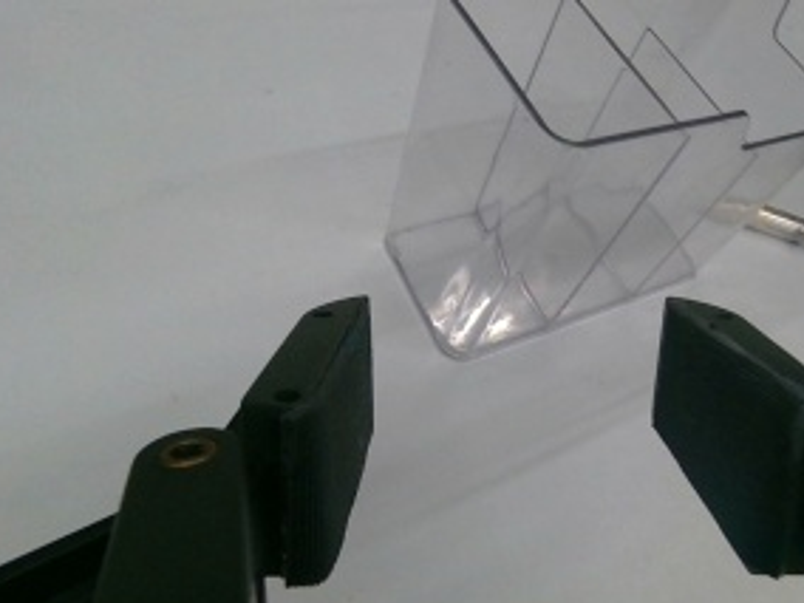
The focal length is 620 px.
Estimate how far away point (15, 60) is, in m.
0.225
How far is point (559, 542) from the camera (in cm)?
19.4
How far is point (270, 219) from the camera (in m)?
0.222
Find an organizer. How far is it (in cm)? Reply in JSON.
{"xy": [527, 236], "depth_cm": 15.6}
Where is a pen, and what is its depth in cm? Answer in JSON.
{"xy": [774, 222], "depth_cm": 29.3}
